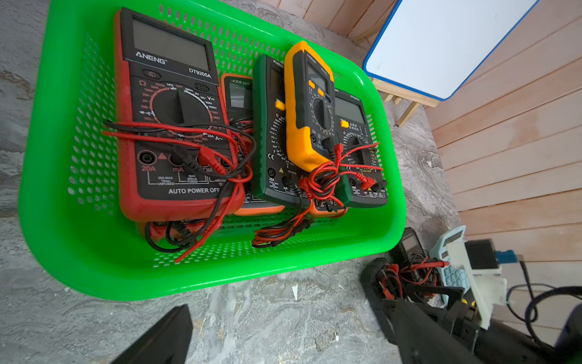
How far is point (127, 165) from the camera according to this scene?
145 mm

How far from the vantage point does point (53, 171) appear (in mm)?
136

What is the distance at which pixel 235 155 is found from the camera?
7.72 inches

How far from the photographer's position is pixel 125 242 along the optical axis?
7.45 inches

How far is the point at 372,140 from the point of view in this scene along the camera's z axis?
1.100 ft

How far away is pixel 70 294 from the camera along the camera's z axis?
190mm

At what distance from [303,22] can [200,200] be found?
45.1cm

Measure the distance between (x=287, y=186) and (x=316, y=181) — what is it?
31mm

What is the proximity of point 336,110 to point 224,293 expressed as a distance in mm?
258

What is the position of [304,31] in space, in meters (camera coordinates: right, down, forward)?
(0.028, -0.291, 0.456)

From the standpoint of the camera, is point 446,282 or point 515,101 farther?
point 515,101

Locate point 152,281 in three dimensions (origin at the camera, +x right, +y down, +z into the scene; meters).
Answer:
(-0.094, 0.063, 0.145)

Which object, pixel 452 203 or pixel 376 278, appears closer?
pixel 376 278

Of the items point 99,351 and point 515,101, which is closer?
point 99,351

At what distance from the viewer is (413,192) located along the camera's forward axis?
0.500m

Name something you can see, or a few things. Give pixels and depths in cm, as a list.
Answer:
- dark green multimeter [273, 142]: 23.3 cm
- basket [89, 259]: 13.6 cm
- orange multimeter [238, 98]: 27.6 cm
- yellow multimeter [306, 109]: 22.5 cm
- red multimeter [176, 121]: 17.7 cm

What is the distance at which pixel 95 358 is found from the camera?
0.608ft

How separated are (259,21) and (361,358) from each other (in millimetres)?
450
